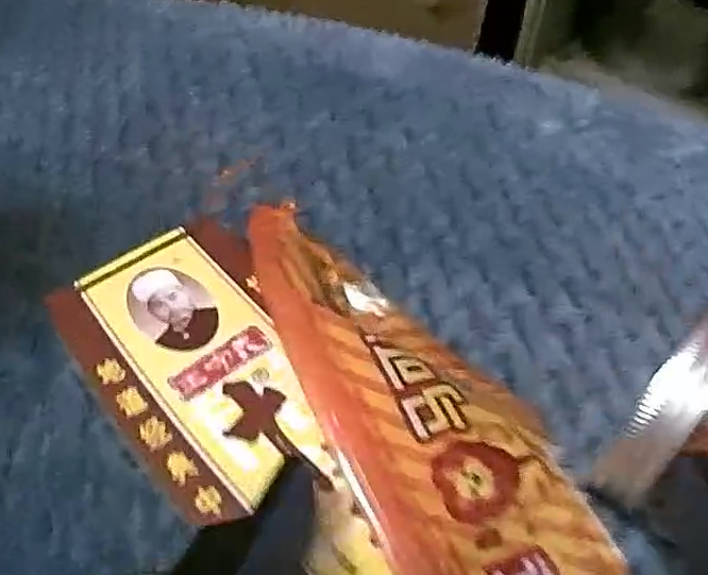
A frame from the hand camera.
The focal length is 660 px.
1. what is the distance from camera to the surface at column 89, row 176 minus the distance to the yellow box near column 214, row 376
7.7 cm
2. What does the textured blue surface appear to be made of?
Fabric
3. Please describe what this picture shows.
The picture shows a yellow and brown box with an oval portrait and a shiny orange packet with printed characters, both in front of a textured blue surface.
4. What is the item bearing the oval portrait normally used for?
Packaging a product
